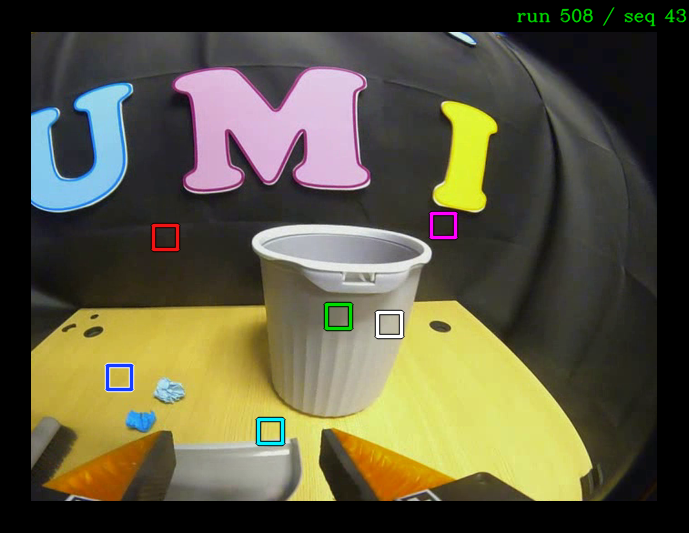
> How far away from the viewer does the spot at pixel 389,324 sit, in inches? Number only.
11.9
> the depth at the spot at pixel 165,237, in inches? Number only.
19.7
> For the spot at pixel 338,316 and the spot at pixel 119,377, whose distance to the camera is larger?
spot at pixel 119,377
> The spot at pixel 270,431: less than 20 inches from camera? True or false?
True.
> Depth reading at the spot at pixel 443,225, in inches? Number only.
23.8
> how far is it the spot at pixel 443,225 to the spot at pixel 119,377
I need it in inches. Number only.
28.5
